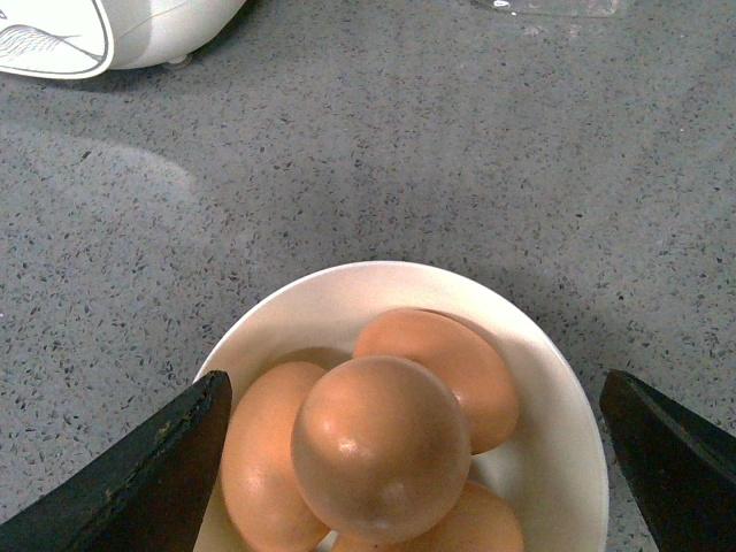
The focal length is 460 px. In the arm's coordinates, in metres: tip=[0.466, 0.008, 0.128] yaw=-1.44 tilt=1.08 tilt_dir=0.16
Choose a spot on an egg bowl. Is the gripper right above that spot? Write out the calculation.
Egg bowl: at (570, 488)
Spot straight below the gripper: (404, 384)
Error right in the image ≈ 0.043 m
Error up in the image ≈ -0.017 m
Image right, in the arm's axes = (cos(yaw), sin(yaw)) = (cos(-1.44), sin(-1.44)) = (0.130, -0.991)
Image up, in the arm's axes = (-sin(yaw), cos(yaw)) = (0.991, 0.130)
Move = error right * image right + error up * image up = 0.043 * (0.130, -0.991) + (-0.017) * (0.991, 0.130) = (-0.011, -0.045) m
Goal = tip + move = (0.466, 0.008) + (-0.011, -0.045) = (0.455, -0.037) m
Distance to move = sqrt((-0.011)^2 + (-0.045)^2) = 0.046 m
Lined up (within 0.02 m)? 0.046 >= 0.02, so no
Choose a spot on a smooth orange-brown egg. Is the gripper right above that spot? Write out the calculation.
Smooth orange-brown egg: at (428, 338)
Spot straight below the gripper: (404, 384)
Error right in the image ≈ 0.008 m
Error up in the image ≈ 0.023 m
Image right, in the arm's axes = (cos(yaw), sin(yaw)) = (cos(-1.44), sin(-1.44)) = (0.130, -0.991)
Image up, in the arm's axes = (-sin(yaw), cos(yaw)) = (0.991, 0.130)
Move = error right * image right + error up * image up = 0.008 * (0.130, -0.991) + 0.023 * (0.991, 0.130) = (0.024, -0.005) m
Goal = tip + move = (0.466, 0.008) + (0.024, -0.005) = (0.490, 0.003) m
Distance to move = sqrt(0.024^2 + (-0.005)^2) = 0.025 m
Lined up (within 0.02 m)? 0.025 >= 0.02, so no
